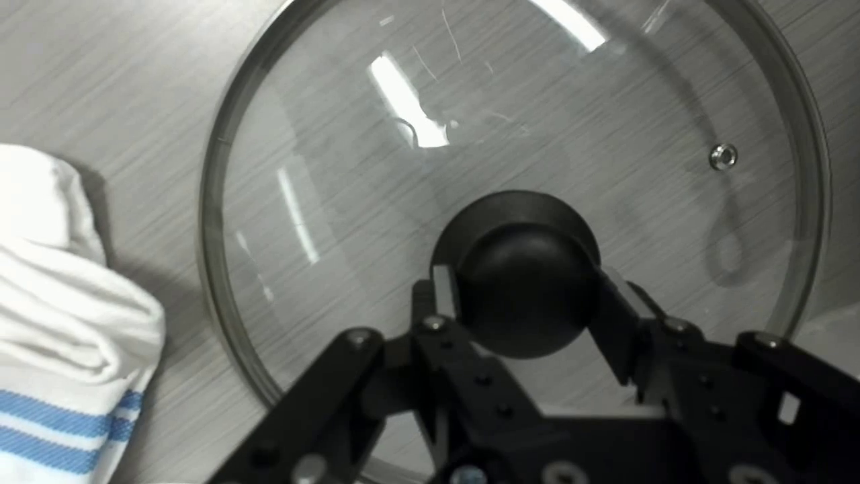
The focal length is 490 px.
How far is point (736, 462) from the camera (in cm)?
7.5
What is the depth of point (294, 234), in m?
0.22
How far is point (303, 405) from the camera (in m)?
0.10
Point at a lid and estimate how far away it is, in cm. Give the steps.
Pixel: (410, 106)
Endpoints: (201, 213), (821, 131)
Apparent span = sqrt((821 - 201)^2 + (213 - 131)^2) = 625 px
Real span: about 25.5 cm
Distance from the camera = focal length * real span / apparent span = 490 * 25.5 / 625 = 20.0 cm
